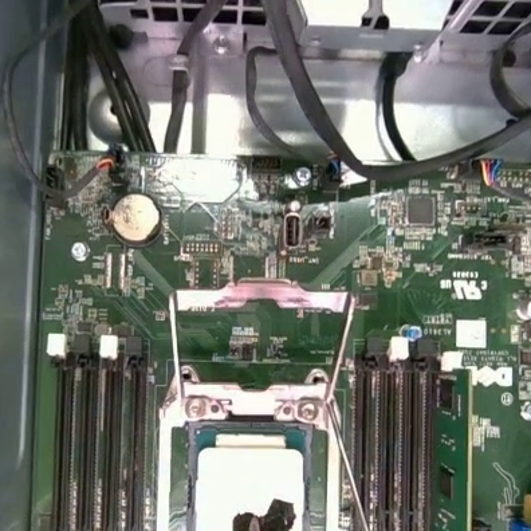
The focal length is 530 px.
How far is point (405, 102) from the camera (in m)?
0.249
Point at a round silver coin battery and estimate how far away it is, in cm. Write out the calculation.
Location: (134, 216)
Edges: (118, 200), (154, 236)
Apparent span = √((154 − 118)² + (236 − 200)²) = 51 px
Real span ≈ 2.2 cm
Depth = focal length × real span ÷ apparent span = 530 × 2.2 ÷ 51 = 22.9 cm
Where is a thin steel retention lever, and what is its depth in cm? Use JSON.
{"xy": [351, 486], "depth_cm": 22.2}
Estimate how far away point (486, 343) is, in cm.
23.0
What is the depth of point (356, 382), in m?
0.226
